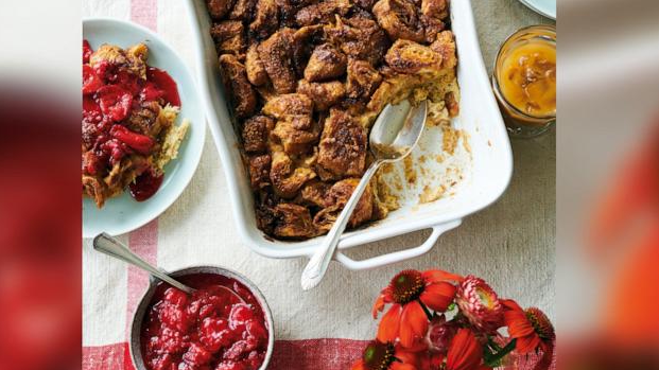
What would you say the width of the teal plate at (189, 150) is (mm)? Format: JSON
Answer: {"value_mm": 186}
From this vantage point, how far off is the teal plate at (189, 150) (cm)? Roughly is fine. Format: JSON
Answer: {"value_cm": 104}
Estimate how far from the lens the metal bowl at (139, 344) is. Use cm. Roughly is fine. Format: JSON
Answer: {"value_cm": 98}
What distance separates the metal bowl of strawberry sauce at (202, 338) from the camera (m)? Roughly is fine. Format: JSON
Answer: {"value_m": 0.98}
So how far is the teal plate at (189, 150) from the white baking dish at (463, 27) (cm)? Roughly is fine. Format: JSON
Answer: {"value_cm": 29}
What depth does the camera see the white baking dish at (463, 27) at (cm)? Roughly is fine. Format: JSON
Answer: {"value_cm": 100}
